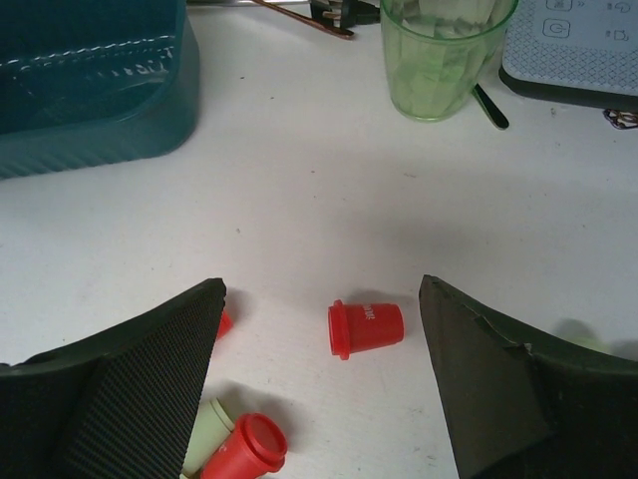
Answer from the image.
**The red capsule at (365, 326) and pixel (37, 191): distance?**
0.298 m

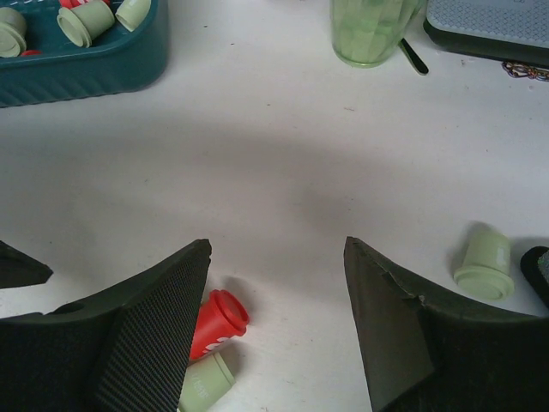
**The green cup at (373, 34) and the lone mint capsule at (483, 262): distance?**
0.198 m

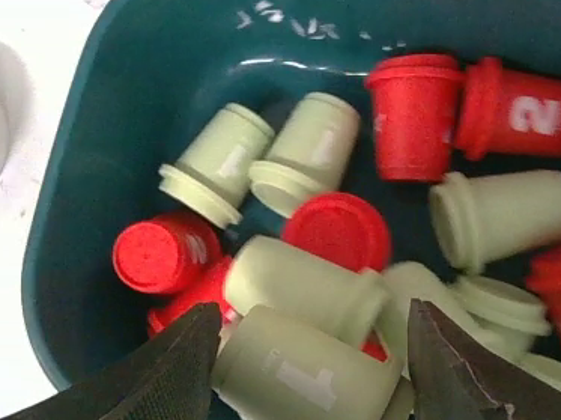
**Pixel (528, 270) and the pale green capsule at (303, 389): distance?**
0.112 m

